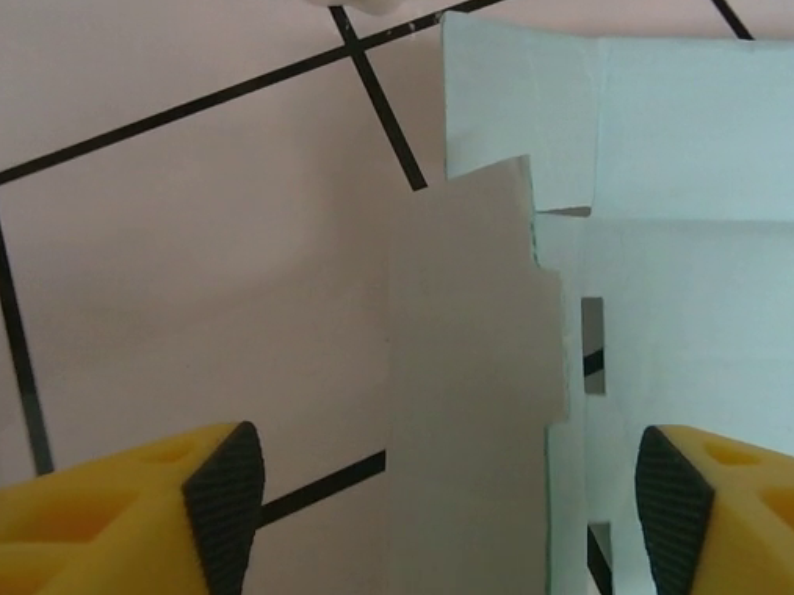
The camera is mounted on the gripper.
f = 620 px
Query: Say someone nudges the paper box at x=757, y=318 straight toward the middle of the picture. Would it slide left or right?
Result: left
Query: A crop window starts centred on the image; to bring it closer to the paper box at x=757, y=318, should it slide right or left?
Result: right
